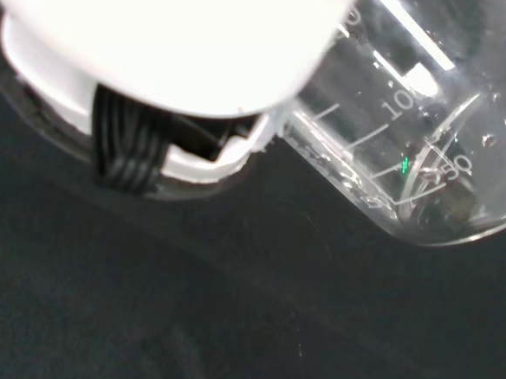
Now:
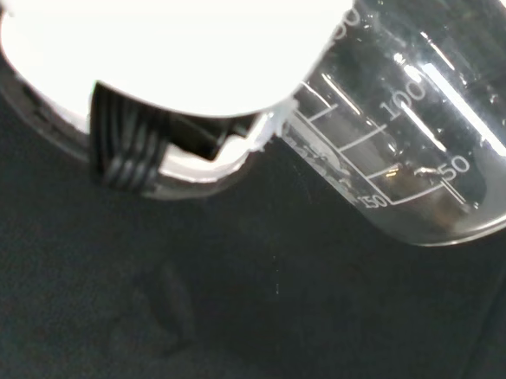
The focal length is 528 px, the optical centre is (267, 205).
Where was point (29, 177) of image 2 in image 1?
[33, 243]
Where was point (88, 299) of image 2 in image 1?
[94, 368]
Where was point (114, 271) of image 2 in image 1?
[121, 336]
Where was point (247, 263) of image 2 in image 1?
[264, 323]
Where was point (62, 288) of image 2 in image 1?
[67, 357]
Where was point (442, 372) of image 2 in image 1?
out of view
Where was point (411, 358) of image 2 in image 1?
out of view
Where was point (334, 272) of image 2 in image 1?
[363, 329]
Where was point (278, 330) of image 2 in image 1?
out of view
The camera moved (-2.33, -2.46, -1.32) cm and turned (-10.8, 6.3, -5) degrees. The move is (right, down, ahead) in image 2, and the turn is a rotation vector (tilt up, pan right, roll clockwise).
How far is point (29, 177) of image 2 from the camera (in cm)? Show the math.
In image 1: (33, 243)
Lens distortion: small
Corrected for the turn = (33, 243) rotated by (10.8, -6.3, 5) degrees = (-41, 118)
Shift in x = -41 - 29 = -70 px
Pixels from centre = -41 - 267 = -308 px
Depth = (focal length · move right - pixels from centre · move ahead) / shift = (528 · (-2.33) - (-308) · (-1.32)) / (-70) = (-1230.24 - 406.56) / (-70) = -1636.8 / (-70) = 23.4 cm
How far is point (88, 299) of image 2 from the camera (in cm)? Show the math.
In image 1: (94, 368)
Lens distortion: small
Corrected for the turn = (94, 368) rotated by (10.8, -6.3, 5) degrees = (25, 250)
Shift in x = 25 - 88 = -63 px
Pixels from centre = 25 - 267 = -242 px
Depth = (focal length · move right - pixels from centre · move ahead) / shift = (528 · (-2.33) - (-242) · (-1.32)) / (-63) = (-1230.24 - 319.44) / (-63) = -1549.68 / (-63) = 24.6 cm
